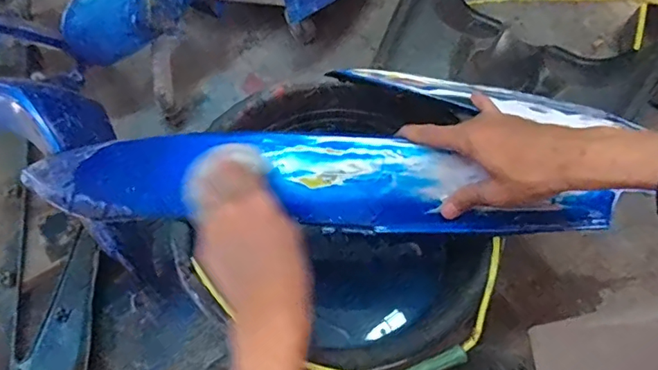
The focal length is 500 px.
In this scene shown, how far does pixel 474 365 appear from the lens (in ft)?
2.050

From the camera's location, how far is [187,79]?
36.24 inches

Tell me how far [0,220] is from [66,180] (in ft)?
0.836

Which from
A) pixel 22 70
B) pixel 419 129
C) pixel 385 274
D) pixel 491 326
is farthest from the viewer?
pixel 22 70

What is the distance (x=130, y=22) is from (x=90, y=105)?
0.425ft

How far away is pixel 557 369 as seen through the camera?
0.528 m

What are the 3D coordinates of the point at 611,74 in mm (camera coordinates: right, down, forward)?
(492, -192, 873)

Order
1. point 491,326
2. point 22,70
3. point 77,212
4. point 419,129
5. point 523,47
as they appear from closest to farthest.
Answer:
point 419,129, point 77,212, point 491,326, point 22,70, point 523,47

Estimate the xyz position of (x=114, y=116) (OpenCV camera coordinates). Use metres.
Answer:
(-0.370, -0.119, 0.866)

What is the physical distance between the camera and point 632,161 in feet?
1.127

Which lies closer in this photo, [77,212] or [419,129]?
[419,129]

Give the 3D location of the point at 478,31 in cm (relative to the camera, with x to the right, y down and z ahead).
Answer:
(27.7, -28.5, 93.0)

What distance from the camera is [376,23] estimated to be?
94.7 centimetres

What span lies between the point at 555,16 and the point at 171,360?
92.4 centimetres

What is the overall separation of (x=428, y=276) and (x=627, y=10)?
73.7cm

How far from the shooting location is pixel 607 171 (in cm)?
35.0

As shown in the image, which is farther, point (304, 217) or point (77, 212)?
point (77, 212)

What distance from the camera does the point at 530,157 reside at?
1.268ft

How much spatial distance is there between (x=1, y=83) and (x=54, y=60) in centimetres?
35.4

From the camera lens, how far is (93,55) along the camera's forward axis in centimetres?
70.0

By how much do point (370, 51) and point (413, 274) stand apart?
438mm

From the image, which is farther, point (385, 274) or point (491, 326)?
point (491, 326)

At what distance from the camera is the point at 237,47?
887 mm
